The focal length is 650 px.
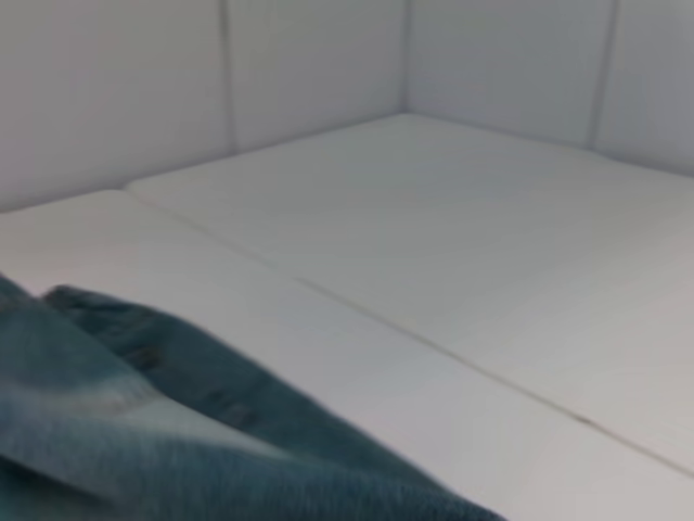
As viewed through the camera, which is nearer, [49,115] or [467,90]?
[49,115]

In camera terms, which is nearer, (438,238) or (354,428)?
(354,428)

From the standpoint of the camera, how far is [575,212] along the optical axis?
32.69 inches

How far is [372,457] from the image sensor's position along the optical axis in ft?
1.409

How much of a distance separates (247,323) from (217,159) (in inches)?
20.32

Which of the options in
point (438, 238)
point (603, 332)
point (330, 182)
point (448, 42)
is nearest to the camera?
point (603, 332)

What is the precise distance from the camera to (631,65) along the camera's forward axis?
97.5 cm

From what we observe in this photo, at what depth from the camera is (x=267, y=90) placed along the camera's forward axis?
1.055 meters

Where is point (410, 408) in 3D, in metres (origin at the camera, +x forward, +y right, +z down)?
(0.477, 0.041, 0.106)

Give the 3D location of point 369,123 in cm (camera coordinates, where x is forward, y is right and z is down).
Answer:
(125.6, 2.9, -26.6)

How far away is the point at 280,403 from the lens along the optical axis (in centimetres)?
48.3

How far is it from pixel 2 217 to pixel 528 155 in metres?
0.764

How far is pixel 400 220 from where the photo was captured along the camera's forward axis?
0.813 metres

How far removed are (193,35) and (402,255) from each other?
47.2 cm

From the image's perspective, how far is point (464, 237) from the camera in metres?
0.761

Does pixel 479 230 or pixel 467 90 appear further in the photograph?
pixel 467 90

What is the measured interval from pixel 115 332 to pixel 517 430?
0.337 meters

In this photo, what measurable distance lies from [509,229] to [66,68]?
1.926 ft

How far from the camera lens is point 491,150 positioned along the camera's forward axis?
1089mm

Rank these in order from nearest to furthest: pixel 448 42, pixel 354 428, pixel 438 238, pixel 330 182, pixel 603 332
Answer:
1. pixel 354 428
2. pixel 603 332
3. pixel 438 238
4. pixel 330 182
5. pixel 448 42

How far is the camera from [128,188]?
3.059ft

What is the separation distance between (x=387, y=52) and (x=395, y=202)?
450 millimetres

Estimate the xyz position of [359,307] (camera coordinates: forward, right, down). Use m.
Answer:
(0.614, 0.005, 0.043)
